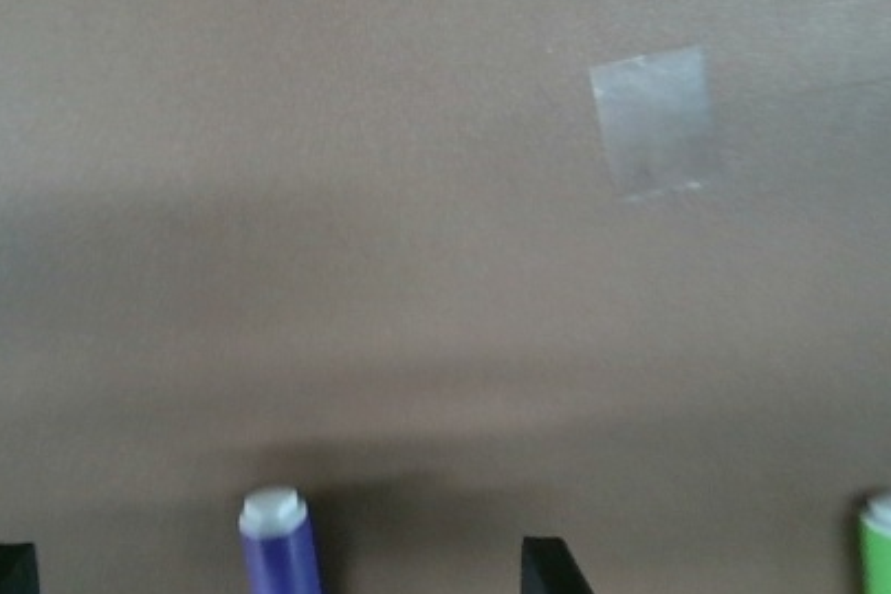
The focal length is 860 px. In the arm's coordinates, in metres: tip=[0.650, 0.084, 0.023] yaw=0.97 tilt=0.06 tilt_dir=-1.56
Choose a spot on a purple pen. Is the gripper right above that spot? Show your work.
Purple pen: pixel (273, 524)
Spot straight below the gripper: (298, 495)
Error right in the image ≈ -0.005 m
Error up in the image ≈ -0.006 m
Image right, in the arm's axes = (cos(yaw), sin(yaw)) = (cos(0.97), sin(0.97)) = (0.565, 0.825)
Image up, in the arm's axes = (-sin(yaw), cos(yaw)) = (-0.825, 0.565)
Move = error right · image right + error up · image up = -0.005 · (0.565, 0.825) + (-0.006) · (-0.825, 0.565) = (0.002, -0.008) m
Goal = tip + move = (0.650, 0.084) + (0.002, -0.008) = (0.652, 0.076) m
Distance to move = √(0.002² + (-0.008)²) = 0.008 m
Lined up (within 0.02 m)? 0.008 < 0.02, so yes
